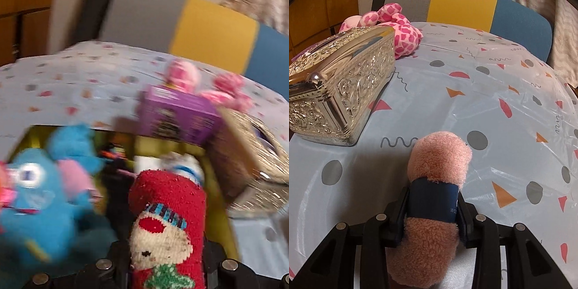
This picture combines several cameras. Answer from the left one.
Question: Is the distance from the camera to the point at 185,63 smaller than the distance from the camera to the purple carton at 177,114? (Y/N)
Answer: N

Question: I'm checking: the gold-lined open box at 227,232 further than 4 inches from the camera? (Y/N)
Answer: Y

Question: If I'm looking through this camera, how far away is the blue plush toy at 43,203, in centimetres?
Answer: ~17.8 centimetres

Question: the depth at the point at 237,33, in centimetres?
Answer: ~87.1 centimetres

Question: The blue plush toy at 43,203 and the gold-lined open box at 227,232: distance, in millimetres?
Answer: ~201 millimetres

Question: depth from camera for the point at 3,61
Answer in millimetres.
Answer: ~901 millimetres

